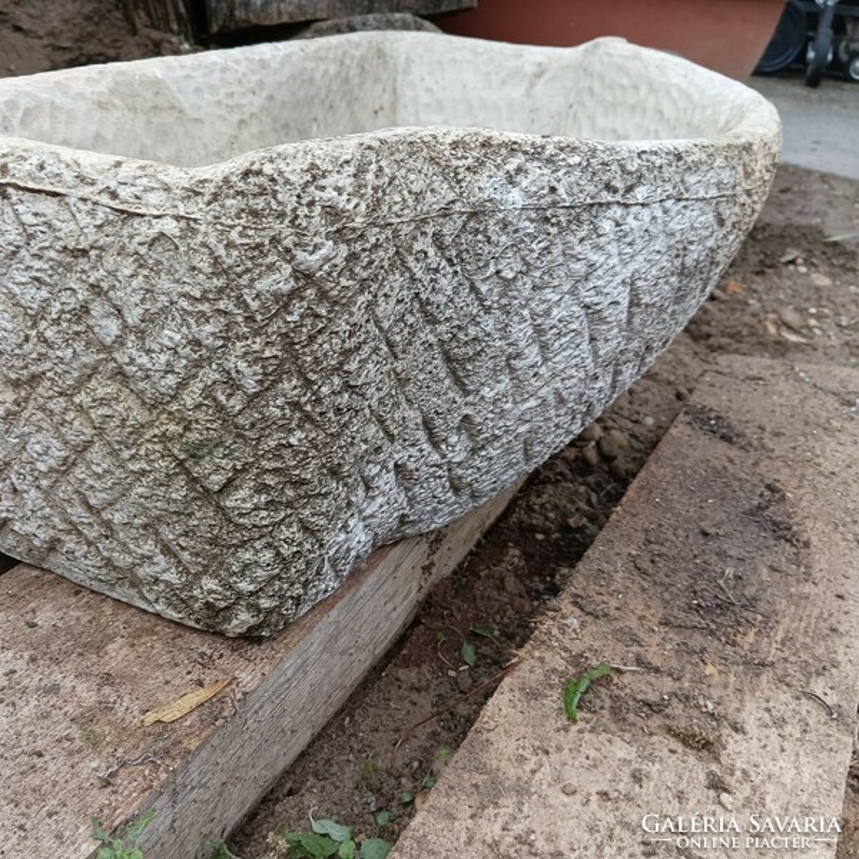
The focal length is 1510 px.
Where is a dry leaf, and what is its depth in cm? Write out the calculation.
Pixel: (185, 703)
Edge pixels: (142, 723), (232, 680)
Span in the image = √((232 - 142)² + (723 - 680)²) = 100 px
Real span ≈ 4.5 cm
Depth = focal length × real span / span in the image = 1510 × 4.5 / 100 = 68.0 cm
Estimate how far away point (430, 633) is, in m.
0.864
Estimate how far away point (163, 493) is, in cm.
67.5
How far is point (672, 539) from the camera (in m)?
0.839
